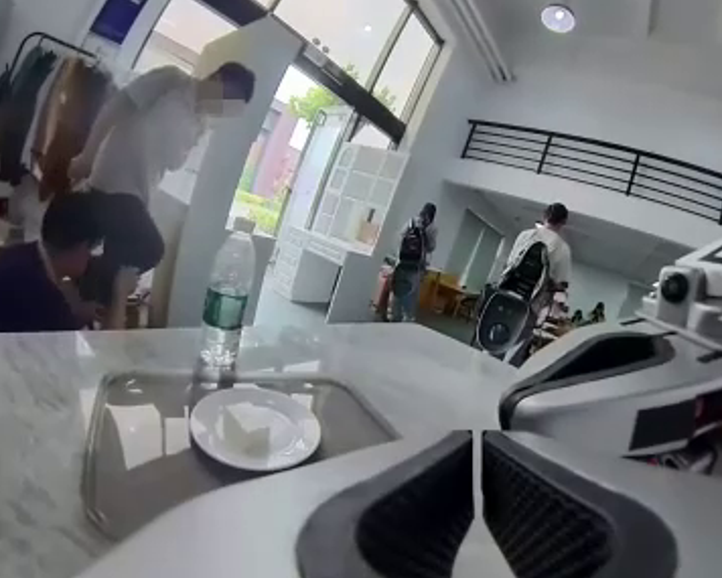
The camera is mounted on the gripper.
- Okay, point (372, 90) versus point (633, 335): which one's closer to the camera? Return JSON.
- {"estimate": "point (633, 335)"}
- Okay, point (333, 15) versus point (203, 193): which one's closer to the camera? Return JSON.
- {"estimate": "point (203, 193)"}
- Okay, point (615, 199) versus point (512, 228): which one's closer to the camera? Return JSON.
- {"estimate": "point (615, 199)"}
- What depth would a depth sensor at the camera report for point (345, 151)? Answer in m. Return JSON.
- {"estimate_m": 3.54}
